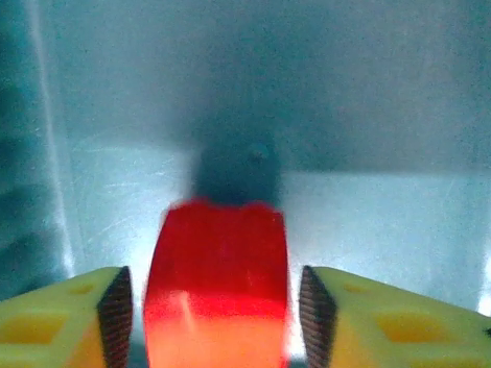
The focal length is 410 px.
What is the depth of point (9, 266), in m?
0.123
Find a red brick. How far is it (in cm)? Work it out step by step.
Pixel: (215, 267)
Edges: (146, 290), (287, 290)
Apparent span = 287 - 146 = 141 px
Actual span ≈ 3.0 cm
Depth = focal length * actual span / apparent span = 410 * 3.0 / 141 = 8.7 cm
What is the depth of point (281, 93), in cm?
11.3
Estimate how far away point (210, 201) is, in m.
0.124
